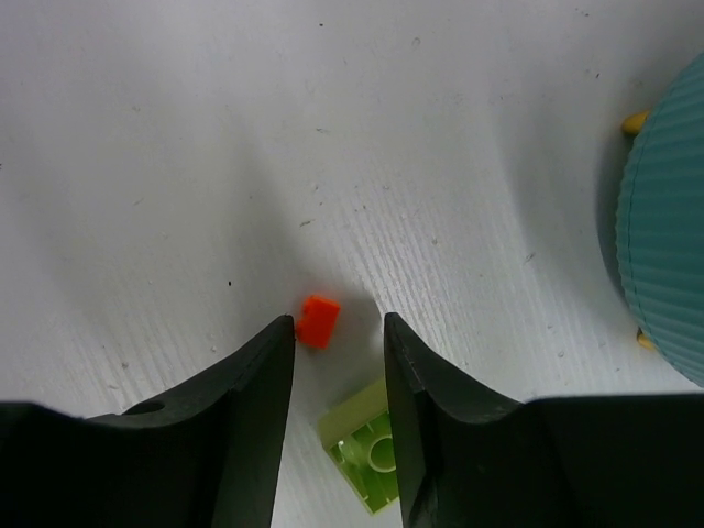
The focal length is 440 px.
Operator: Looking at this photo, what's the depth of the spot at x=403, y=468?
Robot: 9.2 centimeters
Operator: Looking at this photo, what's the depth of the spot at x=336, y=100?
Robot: 14.6 centimeters
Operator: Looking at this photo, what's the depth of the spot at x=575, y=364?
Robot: 17.9 centimeters
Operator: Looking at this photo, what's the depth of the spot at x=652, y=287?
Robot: 14.2 centimeters
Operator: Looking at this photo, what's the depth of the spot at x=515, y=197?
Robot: 16.4 centimeters
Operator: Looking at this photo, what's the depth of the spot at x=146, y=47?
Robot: 13.2 centimeters
